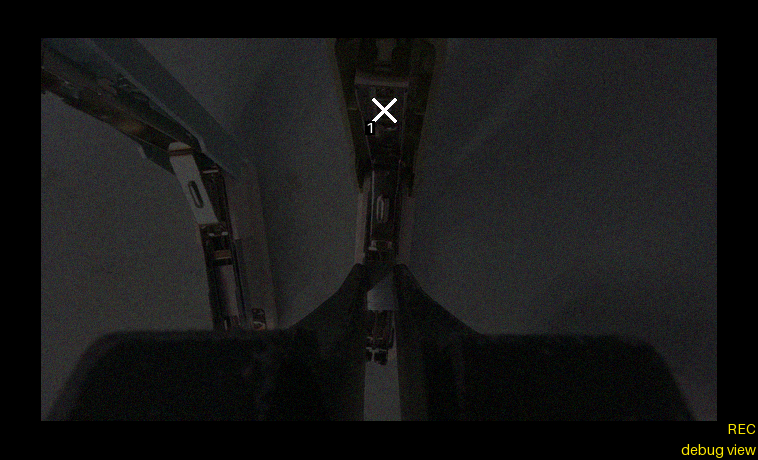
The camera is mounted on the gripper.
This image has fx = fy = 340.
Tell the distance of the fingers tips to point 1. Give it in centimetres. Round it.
around 7 centimetres
